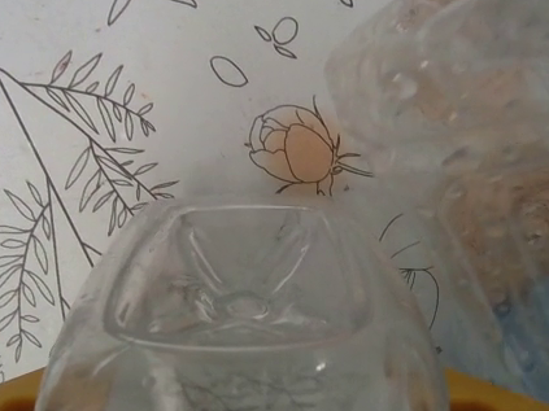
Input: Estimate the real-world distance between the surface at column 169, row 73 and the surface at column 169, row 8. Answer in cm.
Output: 1.2cm
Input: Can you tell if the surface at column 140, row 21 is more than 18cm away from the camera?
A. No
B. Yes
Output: A
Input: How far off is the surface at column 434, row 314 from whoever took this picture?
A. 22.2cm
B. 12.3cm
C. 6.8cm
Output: B
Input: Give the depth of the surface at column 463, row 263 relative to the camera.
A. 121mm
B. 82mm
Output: A
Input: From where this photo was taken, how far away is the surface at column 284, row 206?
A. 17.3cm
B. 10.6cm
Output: B
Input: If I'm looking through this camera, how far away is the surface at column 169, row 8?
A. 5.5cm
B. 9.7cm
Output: B
